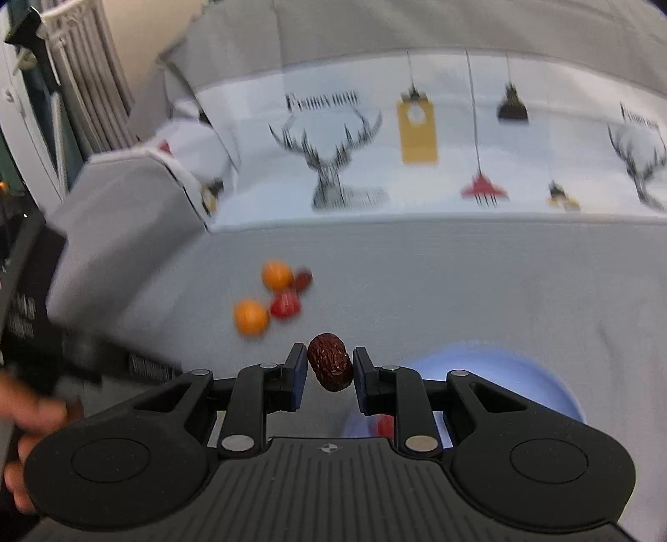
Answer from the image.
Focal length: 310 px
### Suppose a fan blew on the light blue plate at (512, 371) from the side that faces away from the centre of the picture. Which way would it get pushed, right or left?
left

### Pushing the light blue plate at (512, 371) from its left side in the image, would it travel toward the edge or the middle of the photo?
the edge

